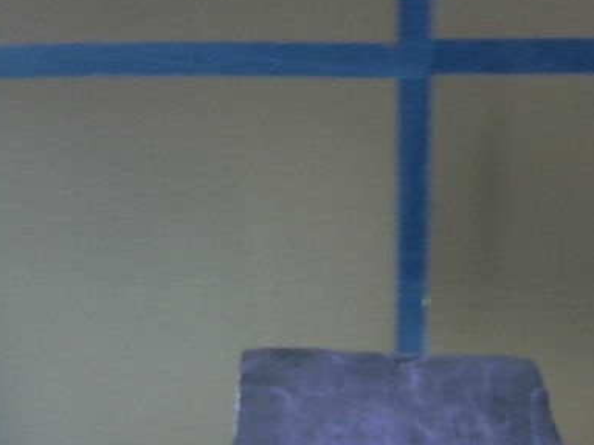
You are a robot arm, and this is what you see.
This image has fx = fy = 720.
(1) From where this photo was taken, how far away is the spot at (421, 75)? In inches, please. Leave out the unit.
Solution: 9.4
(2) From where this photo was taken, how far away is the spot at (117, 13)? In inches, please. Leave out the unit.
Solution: 9.9
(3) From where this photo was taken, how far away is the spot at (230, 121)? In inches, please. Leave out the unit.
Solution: 10.0
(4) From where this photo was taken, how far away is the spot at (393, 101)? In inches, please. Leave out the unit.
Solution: 9.6
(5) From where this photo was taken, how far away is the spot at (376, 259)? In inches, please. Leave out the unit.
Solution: 10.3
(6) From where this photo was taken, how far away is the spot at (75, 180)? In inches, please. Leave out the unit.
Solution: 10.7
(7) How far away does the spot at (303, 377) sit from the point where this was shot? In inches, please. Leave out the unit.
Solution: 5.6
